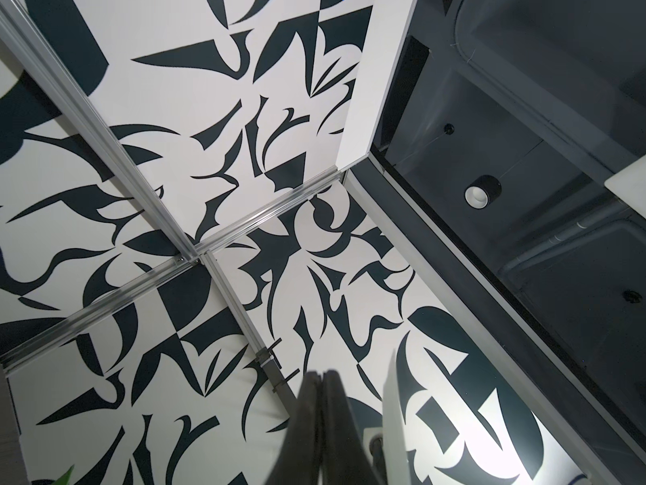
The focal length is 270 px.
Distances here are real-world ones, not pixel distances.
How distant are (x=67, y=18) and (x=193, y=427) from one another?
706 mm

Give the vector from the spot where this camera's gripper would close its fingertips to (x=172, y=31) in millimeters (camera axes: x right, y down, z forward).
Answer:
(-200, -313, 253)

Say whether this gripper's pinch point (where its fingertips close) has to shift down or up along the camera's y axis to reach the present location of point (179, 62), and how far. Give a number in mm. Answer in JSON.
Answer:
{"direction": "up", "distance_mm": 294}

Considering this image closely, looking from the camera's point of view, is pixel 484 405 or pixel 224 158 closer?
pixel 224 158

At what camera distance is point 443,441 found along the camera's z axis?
666mm

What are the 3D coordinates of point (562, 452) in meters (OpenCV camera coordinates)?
(0.579, 0.477, 0.685)

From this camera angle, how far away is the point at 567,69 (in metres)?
1.626

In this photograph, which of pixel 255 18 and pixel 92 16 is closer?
pixel 92 16

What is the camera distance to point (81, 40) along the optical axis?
0.302 meters

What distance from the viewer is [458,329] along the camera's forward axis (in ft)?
2.566

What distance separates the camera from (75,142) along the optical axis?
1.251ft

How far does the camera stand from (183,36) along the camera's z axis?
0.362 metres

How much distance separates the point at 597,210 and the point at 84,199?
2.388 metres

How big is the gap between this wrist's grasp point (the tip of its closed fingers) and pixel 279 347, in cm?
65.5

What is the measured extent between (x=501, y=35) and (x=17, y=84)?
2.301 m

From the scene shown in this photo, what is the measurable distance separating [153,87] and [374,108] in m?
0.612

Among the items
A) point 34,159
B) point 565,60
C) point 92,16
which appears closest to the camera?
point 92,16

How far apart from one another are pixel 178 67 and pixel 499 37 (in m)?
2.093

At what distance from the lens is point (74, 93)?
319 mm

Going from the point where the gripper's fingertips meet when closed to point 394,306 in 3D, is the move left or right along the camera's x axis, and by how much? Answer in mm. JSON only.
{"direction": "right", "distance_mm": 208}

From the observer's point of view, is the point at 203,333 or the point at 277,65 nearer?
the point at 277,65

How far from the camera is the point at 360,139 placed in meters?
0.898

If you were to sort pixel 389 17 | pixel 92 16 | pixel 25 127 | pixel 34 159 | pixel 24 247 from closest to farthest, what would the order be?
pixel 92 16, pixel 25 127, pixel 34 159, pixel 24 247, pixel 389 17

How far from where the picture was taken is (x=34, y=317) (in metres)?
0.581

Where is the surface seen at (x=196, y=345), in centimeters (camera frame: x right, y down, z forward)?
(-32.2, 24.3, 68.7)

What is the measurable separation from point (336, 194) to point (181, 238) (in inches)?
19.80

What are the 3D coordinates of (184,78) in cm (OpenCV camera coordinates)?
(-21.3, -23.7, 40.4)
